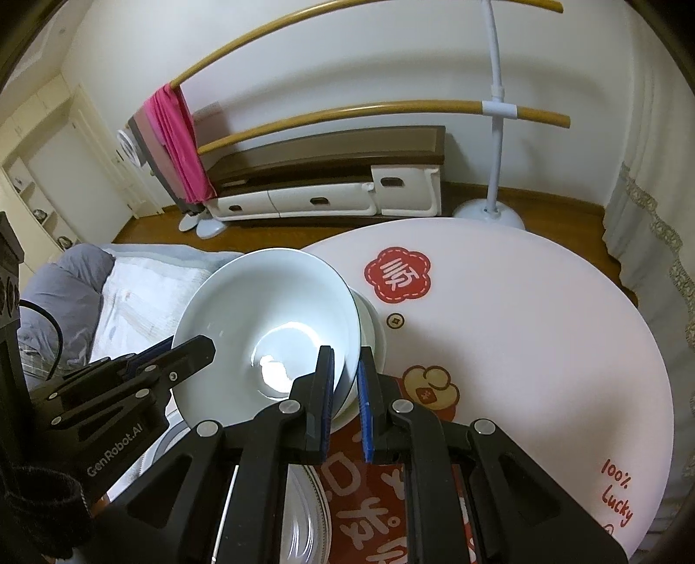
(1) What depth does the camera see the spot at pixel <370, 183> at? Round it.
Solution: 116 cm
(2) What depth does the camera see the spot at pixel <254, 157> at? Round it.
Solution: 140 cm
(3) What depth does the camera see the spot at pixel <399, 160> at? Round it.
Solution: 100 cm
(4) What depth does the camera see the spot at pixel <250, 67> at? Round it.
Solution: 104 cm
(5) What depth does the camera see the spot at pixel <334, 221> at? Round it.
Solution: 145 cm
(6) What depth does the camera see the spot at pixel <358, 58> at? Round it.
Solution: 90 cm
